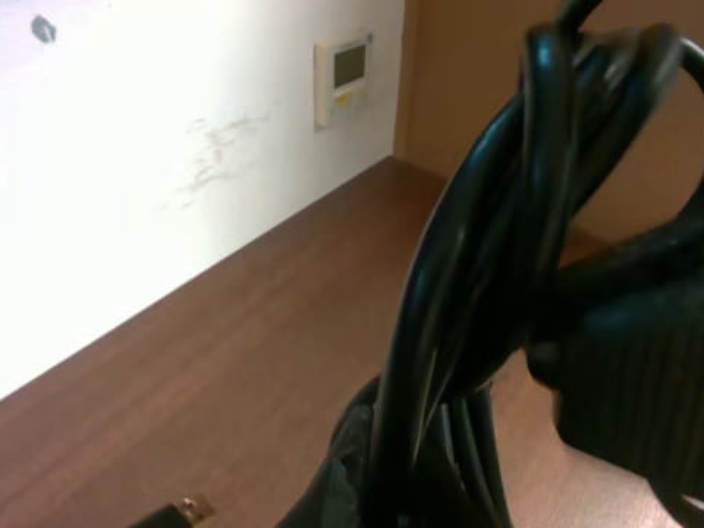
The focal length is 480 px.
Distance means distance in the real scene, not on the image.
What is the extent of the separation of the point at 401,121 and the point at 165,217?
1.726 feet

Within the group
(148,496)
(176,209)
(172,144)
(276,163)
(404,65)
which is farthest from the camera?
(404,65)

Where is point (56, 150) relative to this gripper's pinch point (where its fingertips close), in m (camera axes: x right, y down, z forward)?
(-0.282, -0.140, 0.373)

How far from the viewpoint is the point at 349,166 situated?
88.2cm

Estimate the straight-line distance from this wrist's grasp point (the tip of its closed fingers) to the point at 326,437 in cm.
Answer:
43.3

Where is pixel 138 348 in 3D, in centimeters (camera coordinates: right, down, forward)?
(-25.0, 10.0, 58.5)

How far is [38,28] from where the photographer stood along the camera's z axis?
0.417 metres

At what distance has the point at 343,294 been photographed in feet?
2.181

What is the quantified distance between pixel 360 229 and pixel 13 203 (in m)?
0.455

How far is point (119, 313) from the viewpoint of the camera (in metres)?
0.605

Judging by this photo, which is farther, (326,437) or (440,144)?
(440,144)

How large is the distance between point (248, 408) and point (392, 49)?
0.639 meters

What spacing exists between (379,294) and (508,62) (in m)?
0.441

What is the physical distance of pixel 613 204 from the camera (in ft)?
2.491

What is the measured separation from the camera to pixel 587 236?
79.5 cm

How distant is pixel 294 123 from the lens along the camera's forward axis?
28.02 inches

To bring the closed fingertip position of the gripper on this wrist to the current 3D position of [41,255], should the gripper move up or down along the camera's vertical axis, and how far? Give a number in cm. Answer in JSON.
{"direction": "up", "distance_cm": 4.2}

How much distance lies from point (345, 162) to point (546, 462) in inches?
23.12

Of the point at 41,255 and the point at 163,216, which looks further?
the point at 163,216

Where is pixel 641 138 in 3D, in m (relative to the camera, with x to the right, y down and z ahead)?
(0.445, -0.193, 0.689)

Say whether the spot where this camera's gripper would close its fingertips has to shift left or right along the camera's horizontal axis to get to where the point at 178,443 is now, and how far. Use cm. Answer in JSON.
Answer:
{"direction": "left", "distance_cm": 18.2}

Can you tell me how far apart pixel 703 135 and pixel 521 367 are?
43.5 centimetres

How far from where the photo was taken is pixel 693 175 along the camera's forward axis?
2.184ft

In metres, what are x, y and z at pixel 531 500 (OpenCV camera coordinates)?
(0.176, 0.232, 0.449)

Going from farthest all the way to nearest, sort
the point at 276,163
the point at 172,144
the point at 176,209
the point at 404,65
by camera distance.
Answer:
the point at 404,65 → the point at 276,163 → the point at 176,209 → the point at 172,144

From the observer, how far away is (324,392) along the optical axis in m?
0.544
